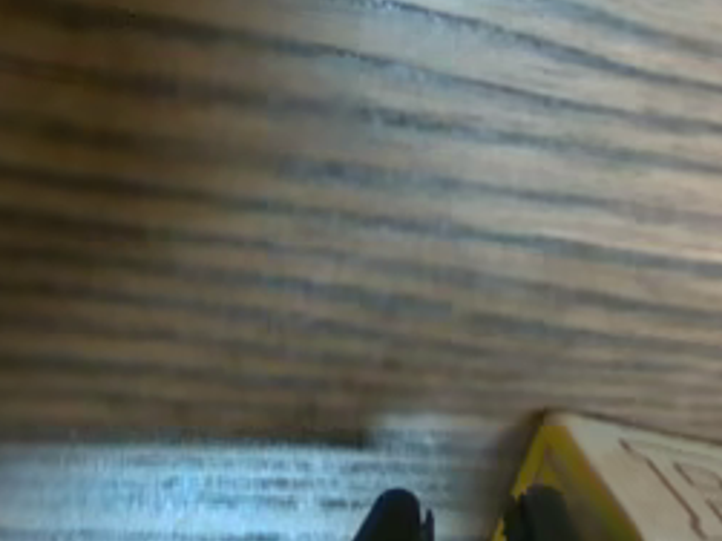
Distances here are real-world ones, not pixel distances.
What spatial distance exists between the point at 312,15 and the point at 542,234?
35mm

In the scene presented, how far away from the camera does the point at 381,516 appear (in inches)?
3.42

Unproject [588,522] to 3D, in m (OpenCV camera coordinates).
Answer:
(0.024, 0.026, 0.099)

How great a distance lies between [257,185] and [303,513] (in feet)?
0.130

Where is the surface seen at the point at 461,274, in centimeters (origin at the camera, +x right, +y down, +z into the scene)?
(1.1, 0.0, 10.3)

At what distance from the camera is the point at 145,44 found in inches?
3.54

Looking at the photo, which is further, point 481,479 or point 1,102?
point 481,479

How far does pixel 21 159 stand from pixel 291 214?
0.086 ft

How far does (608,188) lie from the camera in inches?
4.03

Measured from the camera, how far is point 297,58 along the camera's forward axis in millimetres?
92

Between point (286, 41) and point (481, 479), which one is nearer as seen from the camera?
point (286, 41)

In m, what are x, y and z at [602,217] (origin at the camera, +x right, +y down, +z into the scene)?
(0.027, -0.006, 0.103)

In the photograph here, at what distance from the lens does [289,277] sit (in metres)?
0.100

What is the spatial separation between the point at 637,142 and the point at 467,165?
0.064ft

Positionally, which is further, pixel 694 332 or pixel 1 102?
pixel 694 332

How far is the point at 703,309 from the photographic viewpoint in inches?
4.32

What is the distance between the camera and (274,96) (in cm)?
9.3

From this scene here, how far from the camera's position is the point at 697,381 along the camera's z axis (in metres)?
0.113

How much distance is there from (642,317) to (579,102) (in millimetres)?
28

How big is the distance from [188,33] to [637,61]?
4.7cm

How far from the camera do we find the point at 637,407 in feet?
0.371
